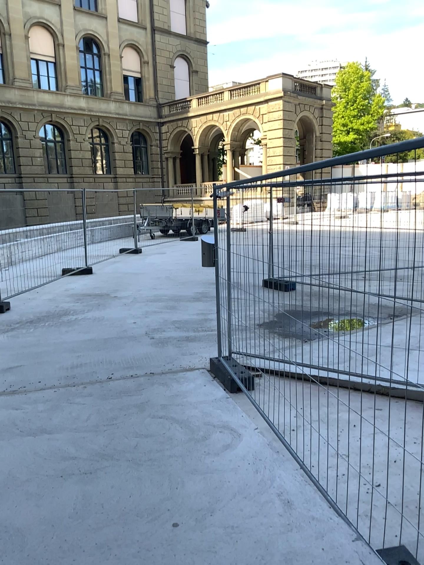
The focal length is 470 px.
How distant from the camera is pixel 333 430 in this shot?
3566 millimetres

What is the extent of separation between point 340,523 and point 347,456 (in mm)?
1029

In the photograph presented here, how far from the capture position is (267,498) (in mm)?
2395

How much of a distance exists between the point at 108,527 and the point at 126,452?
2.69ft

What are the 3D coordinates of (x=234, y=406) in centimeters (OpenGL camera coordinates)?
(19, -107, -388)

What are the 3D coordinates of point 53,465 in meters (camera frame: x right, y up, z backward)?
(-0.97, -1.16, -2.88)

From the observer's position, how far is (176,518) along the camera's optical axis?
2.25m

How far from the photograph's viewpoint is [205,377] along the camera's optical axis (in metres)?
4.72

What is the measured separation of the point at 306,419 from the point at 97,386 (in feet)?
6.48

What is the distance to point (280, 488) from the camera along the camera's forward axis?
2.50 metres

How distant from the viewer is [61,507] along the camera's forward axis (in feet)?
7.85

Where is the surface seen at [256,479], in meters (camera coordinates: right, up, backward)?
(0.25, -1.12, -2.60)

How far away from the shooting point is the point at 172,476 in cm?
266

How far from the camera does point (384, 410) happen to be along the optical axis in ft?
12.3

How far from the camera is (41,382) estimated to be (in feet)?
15.3
